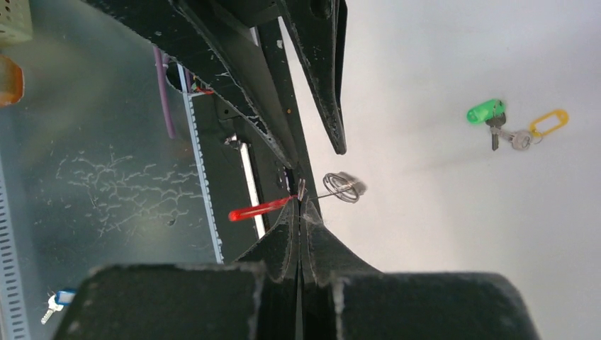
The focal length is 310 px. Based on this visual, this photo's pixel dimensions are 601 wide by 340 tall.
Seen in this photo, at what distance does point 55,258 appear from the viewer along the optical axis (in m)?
0.480

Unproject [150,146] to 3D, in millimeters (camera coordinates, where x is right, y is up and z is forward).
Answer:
(-231, 36, 462)

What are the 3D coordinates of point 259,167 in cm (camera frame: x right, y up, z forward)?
(-6.2, 0.4, 44.2)

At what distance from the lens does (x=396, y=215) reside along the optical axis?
41.6cm

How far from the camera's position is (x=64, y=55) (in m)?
0.488

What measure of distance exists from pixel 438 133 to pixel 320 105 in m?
0.328

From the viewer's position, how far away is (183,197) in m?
0.452

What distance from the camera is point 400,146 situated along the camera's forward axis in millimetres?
418

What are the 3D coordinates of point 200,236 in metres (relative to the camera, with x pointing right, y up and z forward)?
(-0.151, -0.097, 0.447)

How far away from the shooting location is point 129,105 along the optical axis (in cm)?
46.9

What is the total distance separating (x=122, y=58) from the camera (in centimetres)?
47.4

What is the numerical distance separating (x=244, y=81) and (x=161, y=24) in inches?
1.42

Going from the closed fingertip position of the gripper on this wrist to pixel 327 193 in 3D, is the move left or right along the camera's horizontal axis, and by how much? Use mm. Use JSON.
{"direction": "right", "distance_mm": 35}

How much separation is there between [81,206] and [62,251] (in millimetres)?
78

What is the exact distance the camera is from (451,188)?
1.333 feet

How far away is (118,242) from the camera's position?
0.465 metres

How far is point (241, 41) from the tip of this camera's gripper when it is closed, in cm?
7.9

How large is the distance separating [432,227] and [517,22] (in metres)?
0.293

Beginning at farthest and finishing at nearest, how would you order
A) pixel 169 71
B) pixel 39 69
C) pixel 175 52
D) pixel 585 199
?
pixel 39 69 > pixel 169 71 > pixel 585 199 > pixel 175 52

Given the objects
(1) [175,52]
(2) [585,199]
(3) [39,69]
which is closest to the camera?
(1) [175,52]

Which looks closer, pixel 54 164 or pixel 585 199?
pixel 585 199

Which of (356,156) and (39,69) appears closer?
(356,156)

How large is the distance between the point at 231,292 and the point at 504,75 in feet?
1.574

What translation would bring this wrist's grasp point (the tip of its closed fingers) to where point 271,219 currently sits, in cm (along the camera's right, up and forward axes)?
(-4.3, -5.4, 28.8)

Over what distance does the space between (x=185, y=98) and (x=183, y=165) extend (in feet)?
0.332

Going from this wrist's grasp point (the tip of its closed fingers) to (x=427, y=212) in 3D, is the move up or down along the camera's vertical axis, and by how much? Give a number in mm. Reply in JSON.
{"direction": "down", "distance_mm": 41}

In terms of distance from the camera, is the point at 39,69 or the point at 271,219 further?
the point at 39,69
